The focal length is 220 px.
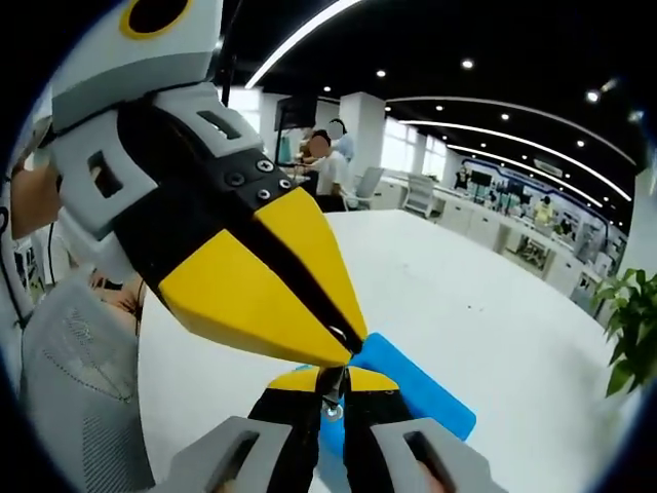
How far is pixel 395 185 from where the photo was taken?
2801 millimetres

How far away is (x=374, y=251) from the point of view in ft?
1.952

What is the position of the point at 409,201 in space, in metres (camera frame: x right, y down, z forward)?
(1.030, -0.775, 2.690)

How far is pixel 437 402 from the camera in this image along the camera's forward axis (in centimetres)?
17.4

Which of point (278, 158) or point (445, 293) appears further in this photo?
point (278, 158)

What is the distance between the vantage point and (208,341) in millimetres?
258

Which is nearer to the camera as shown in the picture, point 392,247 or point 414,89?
point 392,247

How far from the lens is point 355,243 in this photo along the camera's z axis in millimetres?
628

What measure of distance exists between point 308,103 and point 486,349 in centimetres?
194.8

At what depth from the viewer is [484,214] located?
1.948m

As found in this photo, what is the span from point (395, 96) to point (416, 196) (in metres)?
2.243

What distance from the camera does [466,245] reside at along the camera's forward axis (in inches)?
29.82

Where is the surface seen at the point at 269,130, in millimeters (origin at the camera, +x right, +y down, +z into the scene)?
(-1188, -2471, 3508)

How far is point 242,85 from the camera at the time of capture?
9.312ft

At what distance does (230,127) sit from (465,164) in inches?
263.96

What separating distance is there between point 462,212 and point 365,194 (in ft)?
3.901

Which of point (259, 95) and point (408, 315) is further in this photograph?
point (259, 95)
